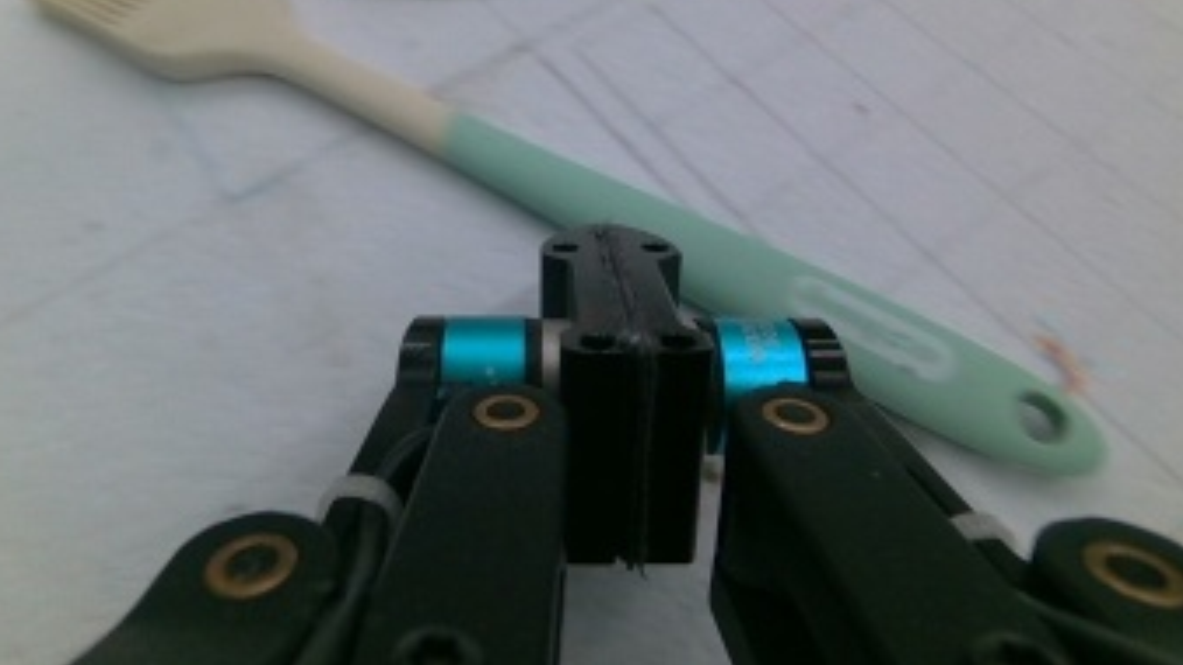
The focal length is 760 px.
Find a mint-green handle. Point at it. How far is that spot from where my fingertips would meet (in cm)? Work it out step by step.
Where the fingertips would meet: at (593, 306), depth ≈ 11.4 cm
Mint-green handle: at (929, 372), depth ≈ 10.6 cm
Forward = object depth - fingertip depth = 10.6 - 11.4 = -0.8 cm
Right of the fingertips ≈ 4.6 cm
Down from the fingertips ≈ 0.9 cm
Distance = √(forward² + right² + down²) = √((-0.8)² + 4.6² + 0.9²) = 4.8 cm
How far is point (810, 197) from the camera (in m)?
0.132
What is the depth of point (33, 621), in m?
0.102
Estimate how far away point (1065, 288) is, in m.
0.122
